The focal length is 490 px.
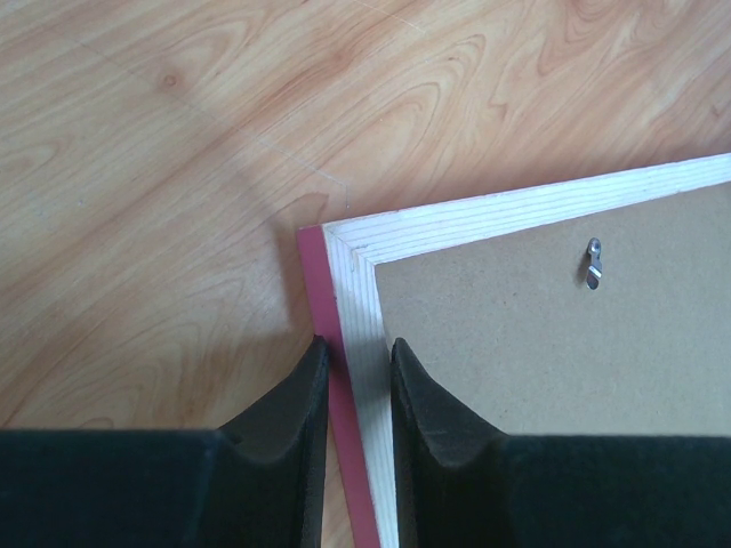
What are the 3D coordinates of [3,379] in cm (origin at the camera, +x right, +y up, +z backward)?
(-8.5, -2.5, -11.4)

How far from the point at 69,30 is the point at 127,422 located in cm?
10.0

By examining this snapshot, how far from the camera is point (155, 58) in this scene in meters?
0.131

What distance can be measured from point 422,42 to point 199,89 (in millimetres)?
82

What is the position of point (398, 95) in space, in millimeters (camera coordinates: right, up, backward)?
(11, 61, -170)

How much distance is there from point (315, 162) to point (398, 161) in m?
0.031

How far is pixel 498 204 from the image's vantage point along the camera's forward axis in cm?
17.3

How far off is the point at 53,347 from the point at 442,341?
11.5 cm

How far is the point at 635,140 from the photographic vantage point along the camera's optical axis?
24.0cm

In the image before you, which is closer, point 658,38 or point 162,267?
point 162,267

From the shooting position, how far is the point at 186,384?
0.135 meters

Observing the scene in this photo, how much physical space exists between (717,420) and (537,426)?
0.136 metres

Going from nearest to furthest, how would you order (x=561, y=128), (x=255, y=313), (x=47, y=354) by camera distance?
(x=47, y=354) < (x=255, y=313) < (x=561, y=128)

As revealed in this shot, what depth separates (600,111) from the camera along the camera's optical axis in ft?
0.741

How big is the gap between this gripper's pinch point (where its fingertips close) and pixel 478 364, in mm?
53

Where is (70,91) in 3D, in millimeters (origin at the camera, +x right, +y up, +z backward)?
(-73, 45, -121)

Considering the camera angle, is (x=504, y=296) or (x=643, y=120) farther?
(x=643, y=120)

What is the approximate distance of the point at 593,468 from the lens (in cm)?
3.3

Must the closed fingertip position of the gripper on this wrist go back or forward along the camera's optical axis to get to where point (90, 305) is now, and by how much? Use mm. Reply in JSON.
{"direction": "back", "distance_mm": 26}

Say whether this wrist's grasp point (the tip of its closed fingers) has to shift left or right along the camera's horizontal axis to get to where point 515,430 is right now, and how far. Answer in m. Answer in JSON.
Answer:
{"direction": "right", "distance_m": 0.058}

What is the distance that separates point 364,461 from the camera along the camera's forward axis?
14.6 cm

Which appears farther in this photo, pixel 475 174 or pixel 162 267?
pixel 475 174

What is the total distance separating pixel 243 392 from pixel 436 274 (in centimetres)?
7.4

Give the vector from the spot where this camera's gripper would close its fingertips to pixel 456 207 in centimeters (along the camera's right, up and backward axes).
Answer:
(3.1, 4.2, -1.4)

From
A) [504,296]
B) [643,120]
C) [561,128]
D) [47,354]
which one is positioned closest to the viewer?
[47,354]

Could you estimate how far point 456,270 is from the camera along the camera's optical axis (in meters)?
0.175

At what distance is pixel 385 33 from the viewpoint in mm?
167
